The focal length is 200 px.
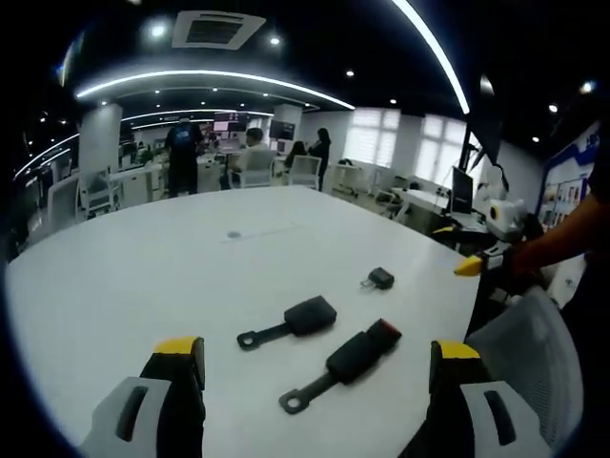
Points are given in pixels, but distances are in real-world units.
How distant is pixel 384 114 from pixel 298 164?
347.3 cm

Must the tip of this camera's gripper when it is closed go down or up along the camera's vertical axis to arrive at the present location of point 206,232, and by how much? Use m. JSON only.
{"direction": "up", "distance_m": 0.096}

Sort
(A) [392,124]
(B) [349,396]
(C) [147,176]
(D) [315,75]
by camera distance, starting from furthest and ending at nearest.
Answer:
(A) [392,124] > (D) [315,75] > (C) [147,176] > (B) [349,396]

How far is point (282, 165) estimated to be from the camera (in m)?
3.677

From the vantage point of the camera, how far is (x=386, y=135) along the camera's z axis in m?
4.844

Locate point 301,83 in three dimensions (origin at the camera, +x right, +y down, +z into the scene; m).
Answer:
(-0.326, -4.412, 4.237)

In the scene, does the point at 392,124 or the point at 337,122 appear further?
the point at 337,122

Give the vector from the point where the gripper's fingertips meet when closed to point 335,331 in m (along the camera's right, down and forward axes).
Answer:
(0.034, 0.085, 0.195)

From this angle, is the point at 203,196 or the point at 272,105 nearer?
the point at 203,196

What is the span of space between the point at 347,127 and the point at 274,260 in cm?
641.1

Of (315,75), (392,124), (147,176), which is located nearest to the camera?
(147,176)

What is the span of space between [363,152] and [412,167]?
154.8 centimetres

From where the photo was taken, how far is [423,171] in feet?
14.442

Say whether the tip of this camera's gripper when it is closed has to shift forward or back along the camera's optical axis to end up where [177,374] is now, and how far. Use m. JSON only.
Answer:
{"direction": "back", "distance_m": 0.060}

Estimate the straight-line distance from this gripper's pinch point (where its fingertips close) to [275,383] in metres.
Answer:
0.162

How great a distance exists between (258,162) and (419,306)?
281.5 centimetres

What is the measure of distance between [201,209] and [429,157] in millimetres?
5307

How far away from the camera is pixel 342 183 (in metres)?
5.051

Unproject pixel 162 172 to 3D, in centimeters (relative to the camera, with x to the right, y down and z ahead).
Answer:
(-214.5, -102.5, 213.7)

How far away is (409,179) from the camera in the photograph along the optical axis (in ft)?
15.109

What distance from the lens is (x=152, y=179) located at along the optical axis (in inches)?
79.36

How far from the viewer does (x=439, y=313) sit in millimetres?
367

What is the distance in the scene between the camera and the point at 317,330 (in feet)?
1.006

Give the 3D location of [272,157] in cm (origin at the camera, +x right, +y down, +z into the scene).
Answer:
(-61.0, -127.3, 273.9)

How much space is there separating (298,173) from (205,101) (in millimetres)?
4401

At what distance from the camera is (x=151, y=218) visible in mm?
590

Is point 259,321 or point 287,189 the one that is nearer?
point 259,321
